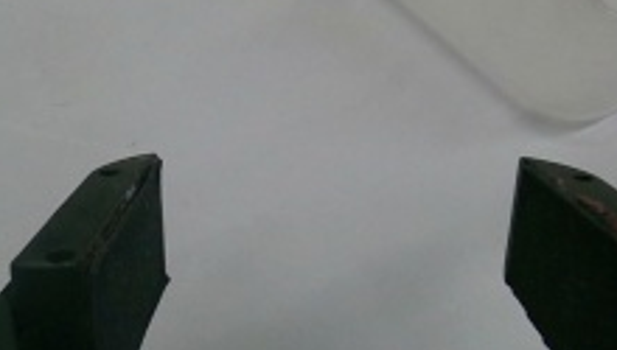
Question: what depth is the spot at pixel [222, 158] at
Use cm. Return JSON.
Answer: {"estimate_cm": 19}

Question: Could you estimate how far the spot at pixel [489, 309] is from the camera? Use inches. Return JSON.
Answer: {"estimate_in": 6}

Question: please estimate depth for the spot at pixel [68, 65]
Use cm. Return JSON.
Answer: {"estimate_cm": 22}

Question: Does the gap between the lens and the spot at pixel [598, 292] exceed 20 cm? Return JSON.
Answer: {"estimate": false}

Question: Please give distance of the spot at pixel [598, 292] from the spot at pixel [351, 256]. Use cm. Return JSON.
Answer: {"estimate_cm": 9}

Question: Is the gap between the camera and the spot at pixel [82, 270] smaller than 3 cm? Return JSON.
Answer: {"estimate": false}

